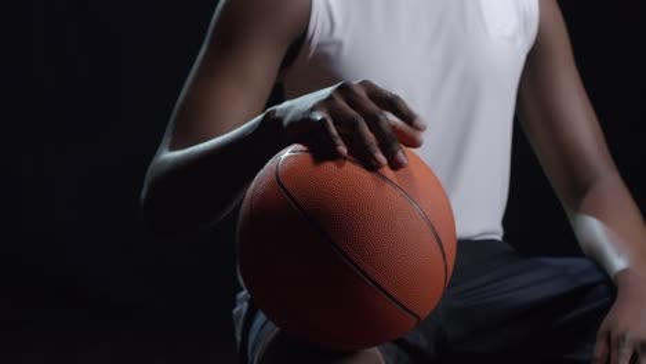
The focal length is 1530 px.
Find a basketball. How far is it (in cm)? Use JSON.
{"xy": [345, 247], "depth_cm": 167.5}
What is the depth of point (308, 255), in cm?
167.8
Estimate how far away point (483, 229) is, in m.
2.10
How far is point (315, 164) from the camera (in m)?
1.71
